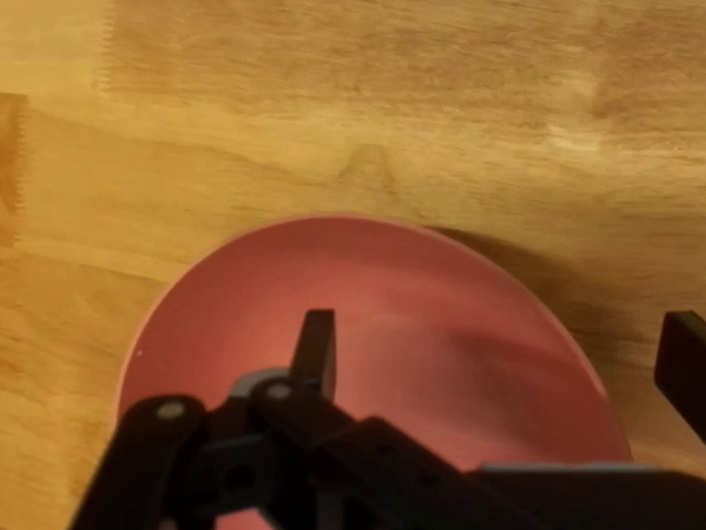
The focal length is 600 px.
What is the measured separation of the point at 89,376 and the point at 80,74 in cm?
14.9

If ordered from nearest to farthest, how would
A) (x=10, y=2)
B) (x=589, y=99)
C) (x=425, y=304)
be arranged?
(x=589, y=99) → (x=425, y=304) → (x=10, y=2)

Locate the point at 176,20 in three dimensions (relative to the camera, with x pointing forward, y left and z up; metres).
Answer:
(0.276, 0.079, 0.110)

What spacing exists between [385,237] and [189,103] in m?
0.126

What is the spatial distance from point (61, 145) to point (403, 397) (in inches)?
8.22

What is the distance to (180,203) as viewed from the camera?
0.931ft

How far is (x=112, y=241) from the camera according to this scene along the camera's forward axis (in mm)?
300

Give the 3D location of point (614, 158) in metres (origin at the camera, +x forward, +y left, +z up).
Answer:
(0.211, -0.094, 0.038)

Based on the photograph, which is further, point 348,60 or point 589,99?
point 348,60

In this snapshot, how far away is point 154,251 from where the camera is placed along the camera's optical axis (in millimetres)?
291

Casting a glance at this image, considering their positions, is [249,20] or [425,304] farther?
[249,20]

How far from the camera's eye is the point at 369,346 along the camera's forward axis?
251mm

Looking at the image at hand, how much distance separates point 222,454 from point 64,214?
240 millimetres

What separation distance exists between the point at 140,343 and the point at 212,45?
0.135m

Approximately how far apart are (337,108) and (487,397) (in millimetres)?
132

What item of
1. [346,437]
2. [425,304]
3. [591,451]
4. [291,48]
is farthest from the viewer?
[291,48]

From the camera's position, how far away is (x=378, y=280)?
23.5cm

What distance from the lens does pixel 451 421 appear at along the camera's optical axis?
0.240 m

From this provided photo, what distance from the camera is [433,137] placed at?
0.236m

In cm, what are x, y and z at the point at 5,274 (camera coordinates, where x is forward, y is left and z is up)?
(32.9, 18.3, -0.5)

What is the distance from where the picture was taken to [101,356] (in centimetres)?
30.9

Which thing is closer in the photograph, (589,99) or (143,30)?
(589,99)

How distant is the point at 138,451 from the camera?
98 mm
